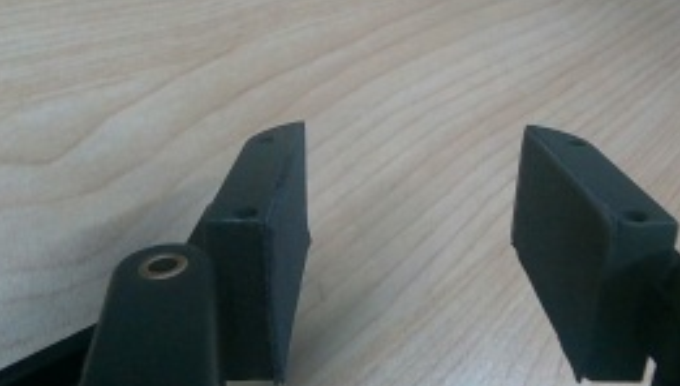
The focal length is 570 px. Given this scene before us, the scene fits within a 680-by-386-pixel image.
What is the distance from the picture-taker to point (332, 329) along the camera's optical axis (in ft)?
0.422

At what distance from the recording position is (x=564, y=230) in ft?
0.285

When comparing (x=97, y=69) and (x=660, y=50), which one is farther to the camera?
(x=660, y=50)

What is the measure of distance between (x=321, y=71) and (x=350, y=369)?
0.086m

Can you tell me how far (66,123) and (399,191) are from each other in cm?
8.4

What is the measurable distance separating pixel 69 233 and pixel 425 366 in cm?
8.3

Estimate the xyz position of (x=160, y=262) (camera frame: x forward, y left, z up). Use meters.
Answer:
(0.072, 0.022, -0.009)

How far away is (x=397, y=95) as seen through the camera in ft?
0.570

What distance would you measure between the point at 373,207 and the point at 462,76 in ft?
0.222

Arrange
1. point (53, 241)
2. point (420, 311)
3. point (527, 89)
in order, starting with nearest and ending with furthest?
point (53, 241) → point (420, 311) → point (527, 89)

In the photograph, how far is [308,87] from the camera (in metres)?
0.162

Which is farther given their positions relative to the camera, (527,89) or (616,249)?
(527,89)

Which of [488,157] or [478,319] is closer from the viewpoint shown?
[478,319]

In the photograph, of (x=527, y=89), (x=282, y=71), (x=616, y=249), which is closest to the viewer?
(x=616, y=249)

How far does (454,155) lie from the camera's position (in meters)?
0.169

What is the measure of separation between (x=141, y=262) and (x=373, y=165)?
92 millimetres

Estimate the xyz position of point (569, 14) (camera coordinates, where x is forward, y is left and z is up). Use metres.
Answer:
(0.236, -0.099, 0.077)

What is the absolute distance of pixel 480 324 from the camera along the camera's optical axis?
14.3cm

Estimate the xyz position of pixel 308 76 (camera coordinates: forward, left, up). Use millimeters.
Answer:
(164, 9, 34)

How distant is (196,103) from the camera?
0.480ft

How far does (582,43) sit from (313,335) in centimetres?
17.5

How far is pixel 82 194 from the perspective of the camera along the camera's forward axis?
0.124 m

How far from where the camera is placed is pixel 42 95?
13.2 centimetres
